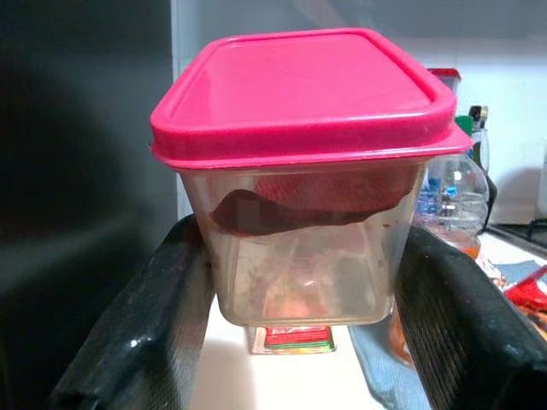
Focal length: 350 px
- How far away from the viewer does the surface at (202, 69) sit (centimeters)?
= 10.4
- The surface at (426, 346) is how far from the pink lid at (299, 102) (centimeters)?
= 5.6
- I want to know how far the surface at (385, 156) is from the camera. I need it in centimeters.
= 6.0
